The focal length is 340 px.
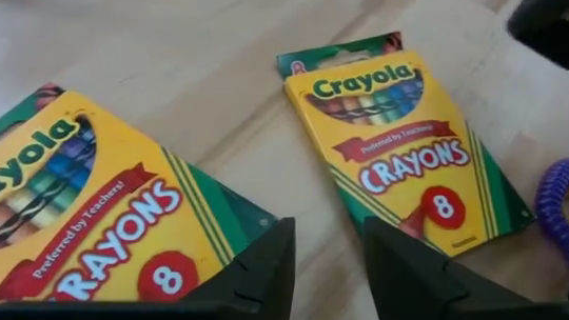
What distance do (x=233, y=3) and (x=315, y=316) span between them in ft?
0.529

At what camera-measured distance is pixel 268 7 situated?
19.0cm

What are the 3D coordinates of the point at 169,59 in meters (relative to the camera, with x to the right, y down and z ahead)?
(-0.054, -0.047, 0.165)

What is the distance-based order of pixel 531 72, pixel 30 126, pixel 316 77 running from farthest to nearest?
pixel 531 72 > pixel 316 77 > pixel 30 126

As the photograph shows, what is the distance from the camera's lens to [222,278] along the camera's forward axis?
6.6 centimetres

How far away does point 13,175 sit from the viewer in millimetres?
120

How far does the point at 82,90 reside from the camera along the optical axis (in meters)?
0.152

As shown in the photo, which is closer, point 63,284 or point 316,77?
point 63,284

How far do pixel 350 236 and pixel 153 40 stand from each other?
131mm

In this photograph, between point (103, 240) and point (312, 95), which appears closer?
point (103, 240)

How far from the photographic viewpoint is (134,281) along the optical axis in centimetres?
10.7

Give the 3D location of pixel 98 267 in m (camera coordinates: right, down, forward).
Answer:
(-0.058, 0.034, 0.108)

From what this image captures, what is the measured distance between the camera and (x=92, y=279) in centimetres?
10.6

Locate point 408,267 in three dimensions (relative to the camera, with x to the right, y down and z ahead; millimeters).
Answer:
(27, 23, 72)

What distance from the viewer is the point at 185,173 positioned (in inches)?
4.98

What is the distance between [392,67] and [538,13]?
0.064m

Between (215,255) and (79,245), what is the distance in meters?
0.043

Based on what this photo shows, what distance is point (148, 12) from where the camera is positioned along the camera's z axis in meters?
0.179

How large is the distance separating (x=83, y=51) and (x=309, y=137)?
112mm

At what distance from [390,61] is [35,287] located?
165 mm

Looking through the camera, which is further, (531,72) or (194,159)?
(531,72)

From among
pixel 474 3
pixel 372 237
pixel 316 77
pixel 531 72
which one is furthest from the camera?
pixel 474 3

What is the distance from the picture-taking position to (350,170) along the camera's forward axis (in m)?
0.134
